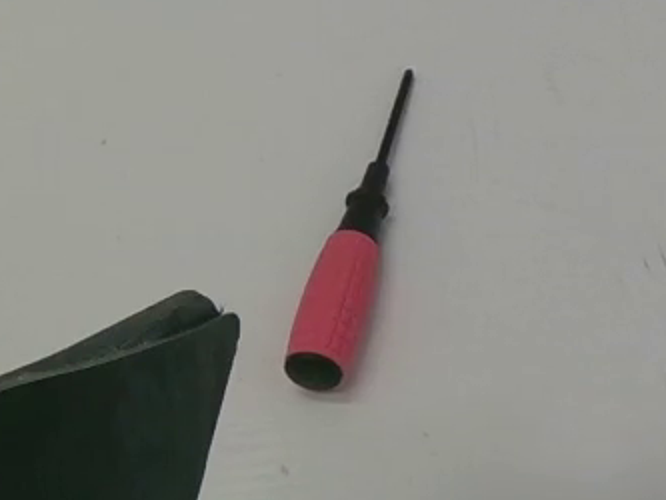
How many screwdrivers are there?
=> There is one screwdriver.
What's the camera depth reading for the spot at (155, 135)?
=> 359 millimeters
Would you say the spot at (423, 477) sits under 600 millimeters away from the camera?
=> yes
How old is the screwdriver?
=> I can't tell the screwdriver's age from the photo.
Which of these is closer to the viewer: the spot at (105, 63) or the screwdriver at (339, 285)?
=> the screwdriver at (339, 285)
I'd like the distance from the camera to the spot at (123, 415).
=> 112 millimeters
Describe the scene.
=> A screwdriver with a pinkish-red handle and a black shaft lies on a plain, pale surface. A dark, wedge-shaped part, probably the gripper's, reaches in from the lower left.
